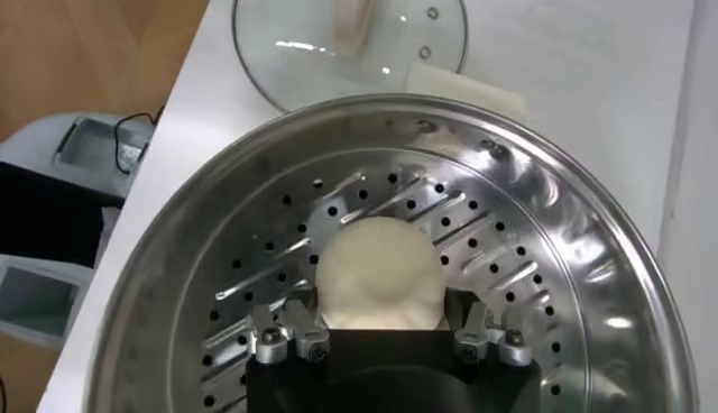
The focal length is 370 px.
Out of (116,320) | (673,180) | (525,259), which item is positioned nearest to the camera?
(116,320)

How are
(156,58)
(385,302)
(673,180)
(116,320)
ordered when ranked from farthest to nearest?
(156,58), (673,180), (385,302), (116,320)

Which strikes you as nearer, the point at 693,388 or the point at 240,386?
the point at 693,388

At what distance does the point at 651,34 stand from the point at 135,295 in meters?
0.64

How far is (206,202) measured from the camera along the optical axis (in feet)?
0.67

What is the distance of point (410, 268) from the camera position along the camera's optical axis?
0.752 ft

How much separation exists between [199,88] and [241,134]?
0.08 meters

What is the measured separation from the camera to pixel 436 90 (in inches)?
9.14

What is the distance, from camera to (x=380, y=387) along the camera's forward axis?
0.404 feet

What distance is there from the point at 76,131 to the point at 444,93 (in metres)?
1.05

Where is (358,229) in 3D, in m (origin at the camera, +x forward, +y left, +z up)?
(0.238, 0.003, -0.014)

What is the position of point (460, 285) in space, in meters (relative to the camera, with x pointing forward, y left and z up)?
(0.255, -0.068, -0.054)

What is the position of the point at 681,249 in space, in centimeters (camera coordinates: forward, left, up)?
(42.0, -36.8, -4.8)

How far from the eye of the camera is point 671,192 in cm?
44.0

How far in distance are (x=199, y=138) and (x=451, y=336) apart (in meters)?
0.37

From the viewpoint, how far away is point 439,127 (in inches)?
8.77

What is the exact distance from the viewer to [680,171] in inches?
17.36

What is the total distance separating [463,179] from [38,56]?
1499mm

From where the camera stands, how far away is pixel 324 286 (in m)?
0.23

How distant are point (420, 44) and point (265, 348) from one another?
0.41m

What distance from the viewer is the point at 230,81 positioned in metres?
0.43

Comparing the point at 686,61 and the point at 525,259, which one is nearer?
the point at 525,259

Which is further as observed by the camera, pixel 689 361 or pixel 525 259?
pixel 525 259
